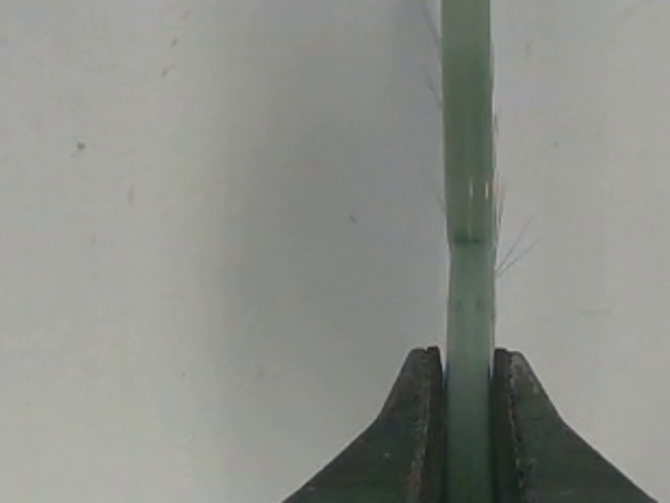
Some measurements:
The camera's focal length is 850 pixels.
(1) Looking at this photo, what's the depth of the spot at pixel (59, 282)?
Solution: ~458 mm
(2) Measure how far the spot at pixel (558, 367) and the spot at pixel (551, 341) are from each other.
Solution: ~13 mm
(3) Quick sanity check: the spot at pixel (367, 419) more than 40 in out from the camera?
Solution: No
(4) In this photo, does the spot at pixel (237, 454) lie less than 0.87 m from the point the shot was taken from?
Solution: Yes
